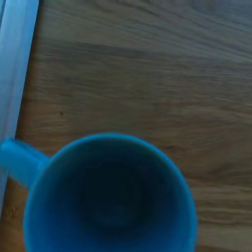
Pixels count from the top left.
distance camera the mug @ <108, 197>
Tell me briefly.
262 millimetres, roughly.

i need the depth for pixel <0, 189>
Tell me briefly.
Roughly 261 millimetres from the viewpoint.

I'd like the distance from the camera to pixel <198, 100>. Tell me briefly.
About 280 millimetres.

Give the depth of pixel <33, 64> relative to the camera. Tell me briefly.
About 282 millimetres from the camera.

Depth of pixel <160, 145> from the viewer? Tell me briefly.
It's about 275 millimetres away.

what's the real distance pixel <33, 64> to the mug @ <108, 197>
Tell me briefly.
~135 millimetres

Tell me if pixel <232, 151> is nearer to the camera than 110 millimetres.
no

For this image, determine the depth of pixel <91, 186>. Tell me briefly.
Its depth is about 263 millimetres.

